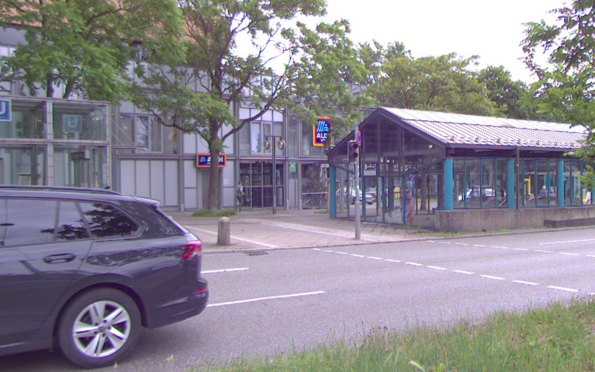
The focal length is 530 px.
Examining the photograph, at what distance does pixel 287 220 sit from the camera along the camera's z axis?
21489 millimetres

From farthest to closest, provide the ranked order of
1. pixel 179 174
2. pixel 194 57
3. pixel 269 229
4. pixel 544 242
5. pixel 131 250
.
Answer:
pixel 179 174 > pixel 194 57 > pixel 269 229 > pixel 544 242 > pixel 131 250

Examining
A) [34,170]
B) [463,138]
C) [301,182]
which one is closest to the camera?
[34,170]

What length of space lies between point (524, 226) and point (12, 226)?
59.2ft

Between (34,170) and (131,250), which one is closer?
(131,250)

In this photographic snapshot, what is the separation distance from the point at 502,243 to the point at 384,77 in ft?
63.2

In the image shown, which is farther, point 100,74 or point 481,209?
point 481,209

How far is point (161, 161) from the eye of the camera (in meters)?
29.7

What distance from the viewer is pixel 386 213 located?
21.6 meters

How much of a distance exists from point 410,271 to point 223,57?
17.3 m

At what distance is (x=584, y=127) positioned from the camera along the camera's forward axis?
15.9 feet

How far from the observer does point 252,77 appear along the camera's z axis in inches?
1123

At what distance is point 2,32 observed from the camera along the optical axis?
104ft

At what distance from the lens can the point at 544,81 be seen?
4.71 metres

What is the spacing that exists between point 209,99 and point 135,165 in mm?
9141

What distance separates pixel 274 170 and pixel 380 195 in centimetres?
812

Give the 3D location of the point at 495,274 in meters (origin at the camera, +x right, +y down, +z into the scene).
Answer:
(3.29, 1.42, 8.65)

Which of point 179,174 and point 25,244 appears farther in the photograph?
point 179,174

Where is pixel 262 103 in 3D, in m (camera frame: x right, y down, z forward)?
(-1.68, -3.89, 26.55)

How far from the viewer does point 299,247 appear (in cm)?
1381

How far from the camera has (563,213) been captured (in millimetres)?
21749

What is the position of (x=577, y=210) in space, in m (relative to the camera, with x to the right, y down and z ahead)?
(12.41, 1.08, 22.67)

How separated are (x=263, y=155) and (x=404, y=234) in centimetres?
1733
